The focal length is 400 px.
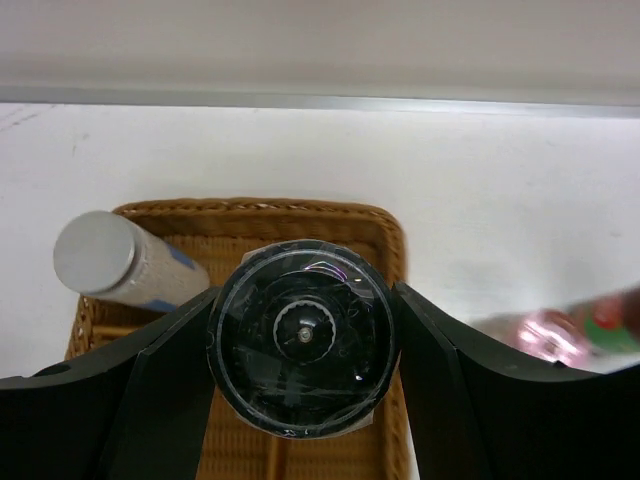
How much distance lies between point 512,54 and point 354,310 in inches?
16.00

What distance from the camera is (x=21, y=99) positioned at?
510 millimetres

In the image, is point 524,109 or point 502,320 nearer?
point 502,320

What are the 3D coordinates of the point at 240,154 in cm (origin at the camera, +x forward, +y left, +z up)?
(45.9, 9.5, 10.4)

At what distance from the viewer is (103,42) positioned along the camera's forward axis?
17.32 inches

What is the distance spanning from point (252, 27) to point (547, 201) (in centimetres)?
35.9

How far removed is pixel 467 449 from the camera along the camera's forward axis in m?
0.072

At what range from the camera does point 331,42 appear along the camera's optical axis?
41.3 cm

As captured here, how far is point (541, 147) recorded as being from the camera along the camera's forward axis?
1.429 feet

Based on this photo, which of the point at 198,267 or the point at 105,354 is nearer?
the point at 105,354

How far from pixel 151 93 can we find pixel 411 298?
494 mm

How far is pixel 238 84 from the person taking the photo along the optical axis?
49.1cm

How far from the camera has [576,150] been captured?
0.431m

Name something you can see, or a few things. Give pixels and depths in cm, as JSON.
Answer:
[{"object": "round black-lidded jar", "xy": [303, 336], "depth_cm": 11.8}, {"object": "brown wicker tray", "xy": [260, 211], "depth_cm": 36.9}]

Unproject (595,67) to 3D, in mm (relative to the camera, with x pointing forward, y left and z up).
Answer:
(415, -292, 188)

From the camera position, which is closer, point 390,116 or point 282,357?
point 282,357

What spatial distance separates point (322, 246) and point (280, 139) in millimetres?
359

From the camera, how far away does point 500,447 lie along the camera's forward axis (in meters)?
0.061
